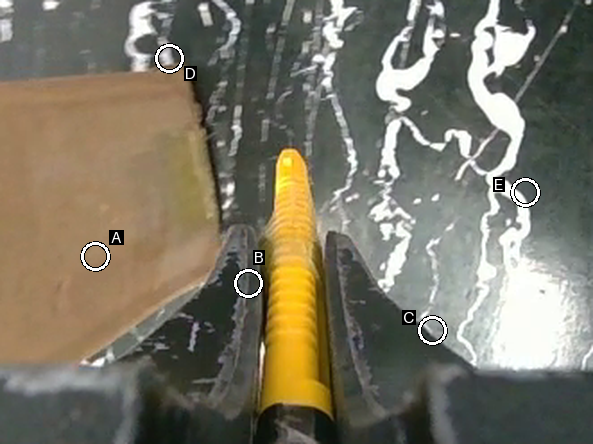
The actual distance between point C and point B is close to 23 centimetres.
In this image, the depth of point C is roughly 33 centimetres.
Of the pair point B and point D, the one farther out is point D.
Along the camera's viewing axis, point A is 25 centimetres out.
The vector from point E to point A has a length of 18 centimetres.
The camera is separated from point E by 30 centimetres.
